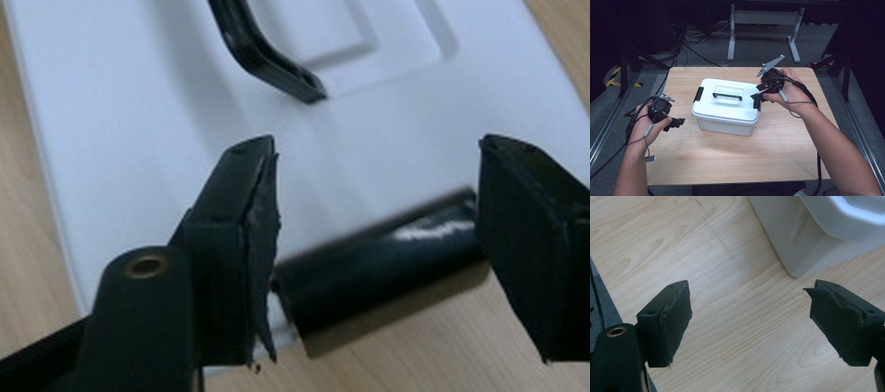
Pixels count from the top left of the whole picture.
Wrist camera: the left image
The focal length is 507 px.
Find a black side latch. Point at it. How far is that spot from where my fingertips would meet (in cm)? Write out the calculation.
Where the fingertips would meet: at (375, 168), depth ≈ 11.2 cm
Black side latch: at (373, 272), depth ≈ 14.9 cm
Ahead = object depth - fingertip depth = 14.9 - 11.2 = 3.7 cm
Right of the fingertips ≈ 0.2 cm
Down from the fingertips ≈ 3.3 cm
Straight-line distance = √(ahead² + right² + down²) = √(3.7² + 0.2² + 3.3²) = 5.0 cm
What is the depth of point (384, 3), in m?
0.185
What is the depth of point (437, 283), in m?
0.156
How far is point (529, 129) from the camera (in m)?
0.168
